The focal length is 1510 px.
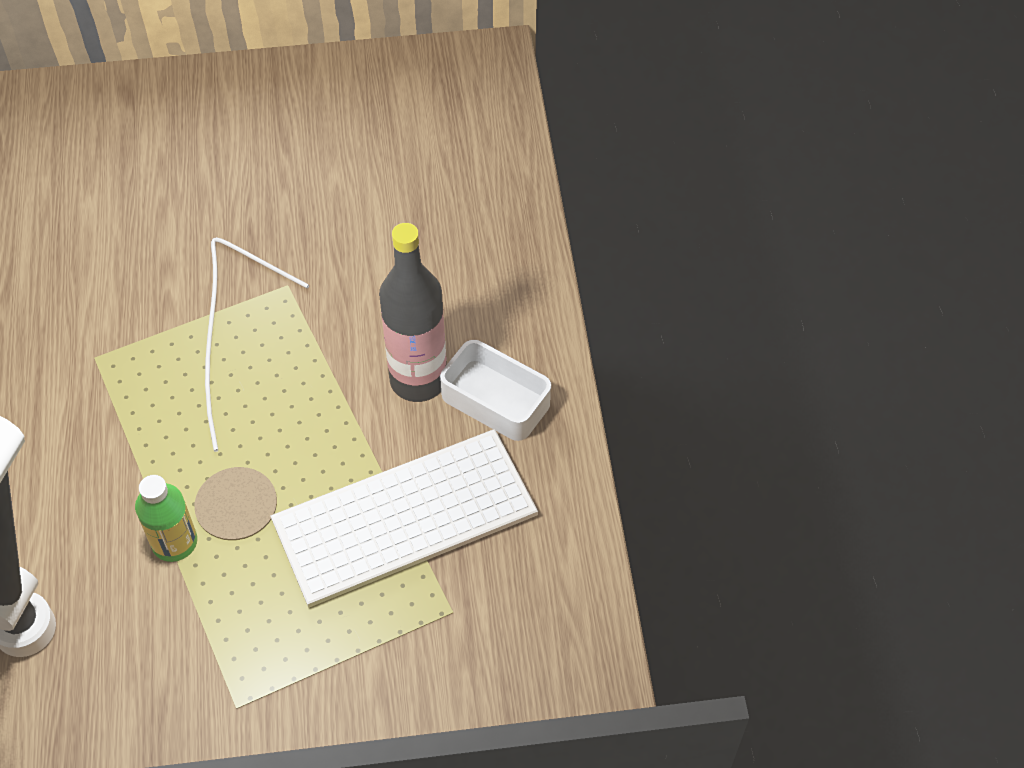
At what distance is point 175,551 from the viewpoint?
5.953ft

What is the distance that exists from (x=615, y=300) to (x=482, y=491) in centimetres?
138.5

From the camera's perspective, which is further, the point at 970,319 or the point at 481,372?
the point at 970,319

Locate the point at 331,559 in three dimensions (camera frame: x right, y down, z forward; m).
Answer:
(-0.217, 0.211, 1.821)

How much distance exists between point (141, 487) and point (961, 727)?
5.324 feet

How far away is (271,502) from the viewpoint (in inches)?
73.80

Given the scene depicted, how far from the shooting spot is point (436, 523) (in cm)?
184.7

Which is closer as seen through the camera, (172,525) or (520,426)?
(172,525)

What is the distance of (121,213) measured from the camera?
6.998 ft

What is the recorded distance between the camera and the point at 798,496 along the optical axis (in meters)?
2.938

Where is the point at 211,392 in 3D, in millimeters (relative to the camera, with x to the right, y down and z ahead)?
(-390, 11, 1967)

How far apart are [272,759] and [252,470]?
2.271 ft

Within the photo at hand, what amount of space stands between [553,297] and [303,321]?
13.32 inches

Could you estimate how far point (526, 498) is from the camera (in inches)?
73.49

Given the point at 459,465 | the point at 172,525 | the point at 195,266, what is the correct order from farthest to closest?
the point at 195,266 > the point at 459,465 > the point at 172,525

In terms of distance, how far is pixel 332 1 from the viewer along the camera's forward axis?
2251 mm

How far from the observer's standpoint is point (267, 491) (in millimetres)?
1883

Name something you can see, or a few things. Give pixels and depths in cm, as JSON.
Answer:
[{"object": "coaster", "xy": [235, 503], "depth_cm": 187.4}, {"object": "keyboard", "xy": [402, 517], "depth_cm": 184.9}]
